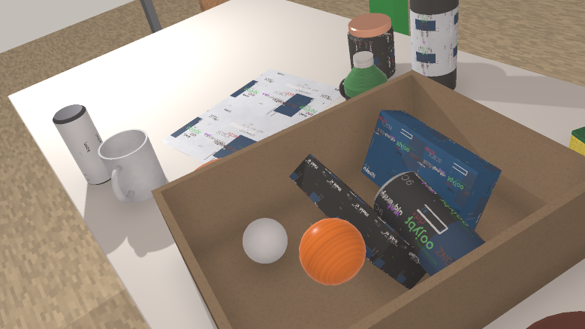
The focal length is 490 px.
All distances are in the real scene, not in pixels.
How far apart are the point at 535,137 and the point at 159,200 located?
43.1cm

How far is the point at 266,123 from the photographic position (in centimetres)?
88.0

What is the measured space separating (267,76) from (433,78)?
35.1cm

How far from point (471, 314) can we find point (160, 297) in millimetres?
366

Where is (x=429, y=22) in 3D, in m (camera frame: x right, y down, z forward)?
(0.217, -0.225, 0.771)

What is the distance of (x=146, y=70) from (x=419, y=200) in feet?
2.77

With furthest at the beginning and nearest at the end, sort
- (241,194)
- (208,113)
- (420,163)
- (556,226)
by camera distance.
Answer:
1. (208,113)
2. (241,194)
3. (420,163)
4. (556,226)

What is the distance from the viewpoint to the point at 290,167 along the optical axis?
66.4 cm

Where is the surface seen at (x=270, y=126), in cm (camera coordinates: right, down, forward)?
(-3.9, -6.8, 87.0)

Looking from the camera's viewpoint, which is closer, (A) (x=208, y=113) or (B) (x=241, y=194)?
(B) (x=241, y=194)

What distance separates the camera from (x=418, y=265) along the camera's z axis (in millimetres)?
534

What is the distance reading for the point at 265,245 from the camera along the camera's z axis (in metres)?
0.58

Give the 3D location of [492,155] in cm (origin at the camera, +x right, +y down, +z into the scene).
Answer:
(25.1, -1.2, 61.4)

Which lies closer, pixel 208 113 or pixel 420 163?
pixel 420 163

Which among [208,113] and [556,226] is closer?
[556,226]

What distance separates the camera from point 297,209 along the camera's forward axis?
2.255 feet

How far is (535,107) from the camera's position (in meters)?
0.78

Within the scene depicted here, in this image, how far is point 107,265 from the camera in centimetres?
197.3

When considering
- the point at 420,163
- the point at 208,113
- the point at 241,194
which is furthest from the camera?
the point at 208,113

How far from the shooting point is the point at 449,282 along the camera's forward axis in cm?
42.4

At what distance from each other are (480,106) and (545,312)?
0.806ft

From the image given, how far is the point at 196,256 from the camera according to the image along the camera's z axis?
650 millimetres

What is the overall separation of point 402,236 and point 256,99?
1.679 feet
